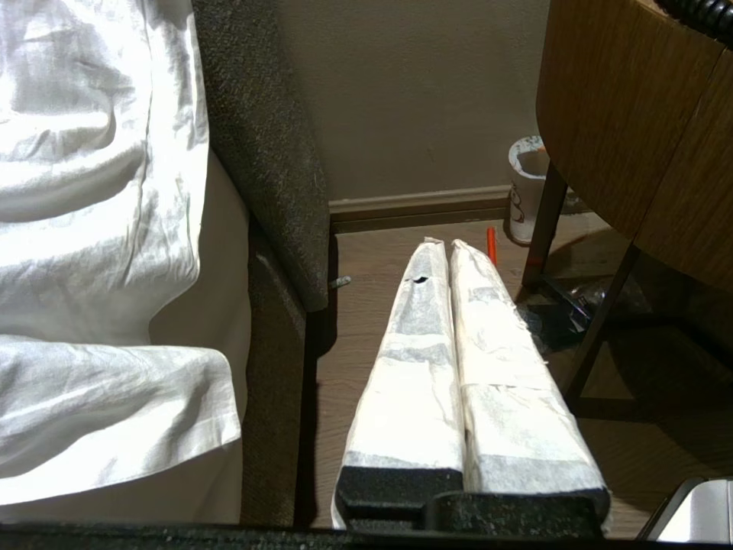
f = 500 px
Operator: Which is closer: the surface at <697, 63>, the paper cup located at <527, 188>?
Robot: the surface at <697, 63>
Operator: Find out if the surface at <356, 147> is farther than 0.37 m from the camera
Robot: yes
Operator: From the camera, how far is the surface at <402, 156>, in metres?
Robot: 0.849 m
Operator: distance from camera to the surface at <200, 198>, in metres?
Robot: 0.329 m
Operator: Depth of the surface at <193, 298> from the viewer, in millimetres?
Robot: 386 mm
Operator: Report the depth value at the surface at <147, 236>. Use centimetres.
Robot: 28.1 cm
